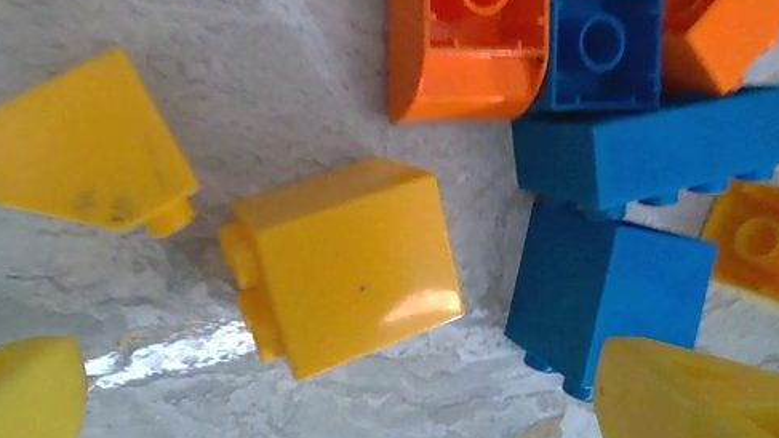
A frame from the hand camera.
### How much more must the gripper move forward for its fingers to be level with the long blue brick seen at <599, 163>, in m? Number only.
0.055

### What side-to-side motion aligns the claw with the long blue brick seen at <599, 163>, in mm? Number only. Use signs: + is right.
+58

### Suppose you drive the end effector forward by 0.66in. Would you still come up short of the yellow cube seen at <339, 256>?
yes

